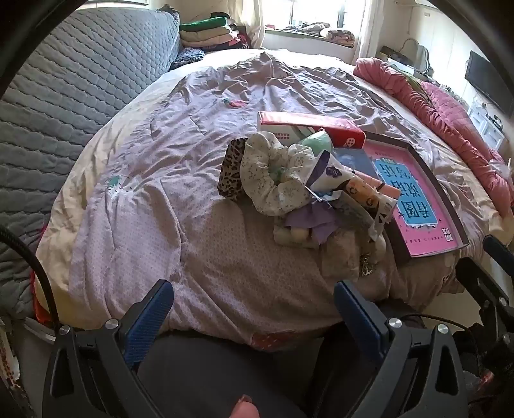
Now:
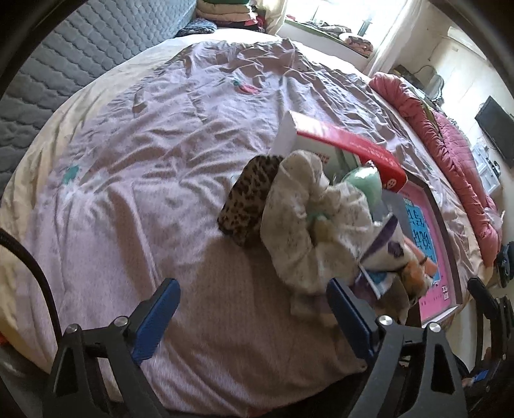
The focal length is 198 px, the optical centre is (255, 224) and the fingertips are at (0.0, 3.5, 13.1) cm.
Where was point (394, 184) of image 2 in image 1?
[353, 142]
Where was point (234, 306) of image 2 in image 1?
[231, 236]
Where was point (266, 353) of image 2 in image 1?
[255, 267]
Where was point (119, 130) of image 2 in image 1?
[145, 150]
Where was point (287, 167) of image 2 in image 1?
[250, 142]
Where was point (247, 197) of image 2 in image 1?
[232, 168]
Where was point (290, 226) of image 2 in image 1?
[257, 175]
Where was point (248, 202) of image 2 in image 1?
[233, 170]
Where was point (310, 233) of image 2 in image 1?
[277, 181]
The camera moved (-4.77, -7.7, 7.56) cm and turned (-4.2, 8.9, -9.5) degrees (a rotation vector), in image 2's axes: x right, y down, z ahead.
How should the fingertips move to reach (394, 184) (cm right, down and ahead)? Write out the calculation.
Same point in image 1: (353, 142)
Lens distortion: too large to triangulate
Depth ≈ 21.5 cm
Right of the camera ≈ 18.9 cm
Down from the camera ≈ -5.5 cm
From the fingertips = (right, down, depth) - fingertips = (18.9, -5.5, 21.5) - (0.0, 3.5, 13.1) = (18.9, -9.0, 8.4) cm
Between the fingers? no
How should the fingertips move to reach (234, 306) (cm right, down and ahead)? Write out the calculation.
Same point in image 1: (231, 236)
Lens distortion: small
With the camera's turn undone = (231, 236) rotated by (4.2, -8.9, 9.5) degrees = (199, 215)
Parallax in y = 215 - 306 = -91 px
Pixels from centre = 215 - 224 = -9 px
Depth = (focal length · move down - pixels from centre · move ahead) / parallax = (198 · (-7.7) - (-9) · 7.56) / (-91) = (-1524.6 - (-68.04)) / (-91) = -1456.56 / (-91) = 16.0 cm
Right of the camera ≈ -1.7 cm
Down from the camera ≈ 7.0 cm
From the fingertips = (right, down, depth) - fingertips = (-1.7, 7.0, 16.0) - (0.0, 3.5, 13.1) = (-1.7, 3.5, 2.9) cm
Between the fingers? no
